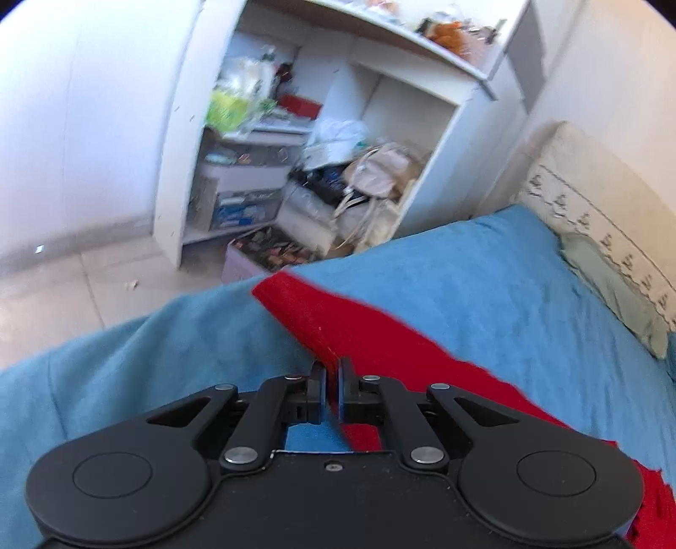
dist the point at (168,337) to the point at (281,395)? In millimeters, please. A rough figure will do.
115 mm.

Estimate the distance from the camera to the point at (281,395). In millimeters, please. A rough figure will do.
91 mm.

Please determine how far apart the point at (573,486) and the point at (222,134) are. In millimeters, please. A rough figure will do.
726 mm.

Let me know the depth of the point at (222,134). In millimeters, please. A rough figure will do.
585 mm.

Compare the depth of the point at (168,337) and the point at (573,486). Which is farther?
The point at (168,337).

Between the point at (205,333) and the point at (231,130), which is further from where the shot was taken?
The point at (231,130).

